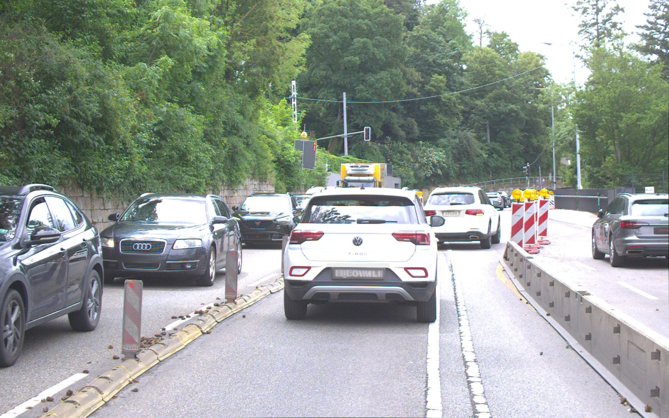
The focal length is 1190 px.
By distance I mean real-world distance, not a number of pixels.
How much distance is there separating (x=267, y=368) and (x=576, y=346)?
11.1 feet

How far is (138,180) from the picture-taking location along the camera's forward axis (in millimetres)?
29254

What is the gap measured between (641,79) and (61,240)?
173ft

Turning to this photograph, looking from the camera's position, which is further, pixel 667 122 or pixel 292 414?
pixel 667 122

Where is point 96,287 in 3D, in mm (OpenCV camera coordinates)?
(-2395, 836, 12111)

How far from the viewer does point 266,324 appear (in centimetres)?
1370

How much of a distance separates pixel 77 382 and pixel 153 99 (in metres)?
21.6

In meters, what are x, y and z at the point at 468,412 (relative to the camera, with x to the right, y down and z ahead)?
(0.96, 1.46, 8.43)

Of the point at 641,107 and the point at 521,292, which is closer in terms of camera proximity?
the point at 521,292

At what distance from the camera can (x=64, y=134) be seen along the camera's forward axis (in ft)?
75.5

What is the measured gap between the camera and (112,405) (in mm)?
8305

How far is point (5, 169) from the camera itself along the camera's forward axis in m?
21.7

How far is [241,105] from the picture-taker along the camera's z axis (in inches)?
1833

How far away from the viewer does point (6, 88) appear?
22202mm

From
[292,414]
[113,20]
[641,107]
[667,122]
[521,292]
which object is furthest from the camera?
[641,107]

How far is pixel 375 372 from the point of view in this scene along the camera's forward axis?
10.3 metres

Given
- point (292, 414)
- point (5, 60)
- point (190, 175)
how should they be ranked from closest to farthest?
1. point (292, 414)
2. point (5, 60)
3. point (190, 175)

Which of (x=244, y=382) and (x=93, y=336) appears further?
(x=93, y=336)

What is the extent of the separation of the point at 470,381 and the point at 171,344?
3059 mm

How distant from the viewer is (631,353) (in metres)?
9.24

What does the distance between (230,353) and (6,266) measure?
2445mm

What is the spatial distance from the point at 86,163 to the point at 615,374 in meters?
17.3

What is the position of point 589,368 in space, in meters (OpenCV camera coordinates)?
(2.28, 1.44, 10.57)
